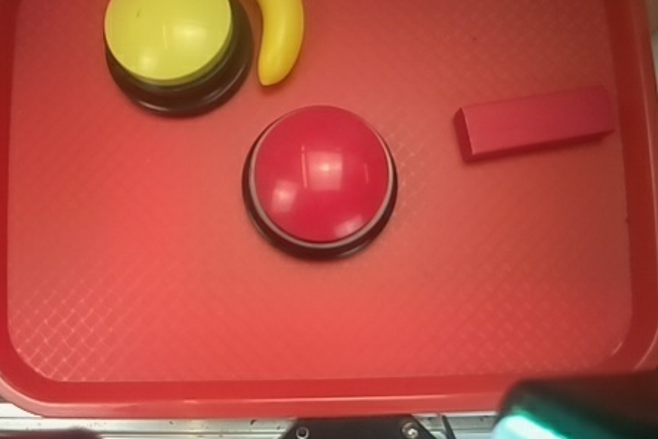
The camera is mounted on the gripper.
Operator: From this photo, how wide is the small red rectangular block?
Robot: Approximately 32 mm.
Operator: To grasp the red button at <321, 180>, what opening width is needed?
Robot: Approximately 85 mm.
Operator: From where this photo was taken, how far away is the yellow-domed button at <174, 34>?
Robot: Approximately 267 mm.
